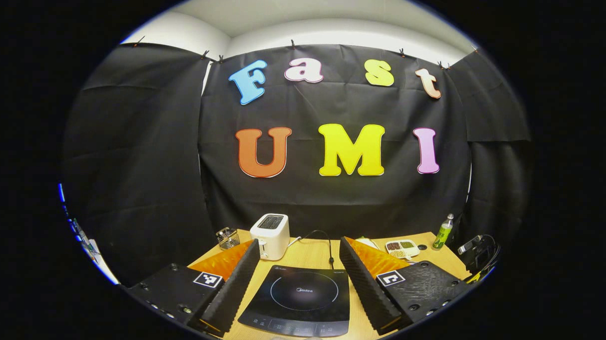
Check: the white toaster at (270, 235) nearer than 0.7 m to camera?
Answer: Yes.
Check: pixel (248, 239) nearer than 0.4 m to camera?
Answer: No.
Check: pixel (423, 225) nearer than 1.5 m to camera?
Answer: Yes.
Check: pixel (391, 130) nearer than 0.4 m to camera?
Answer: No.
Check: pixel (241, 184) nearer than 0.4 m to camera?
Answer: No.
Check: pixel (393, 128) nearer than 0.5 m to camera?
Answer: No.
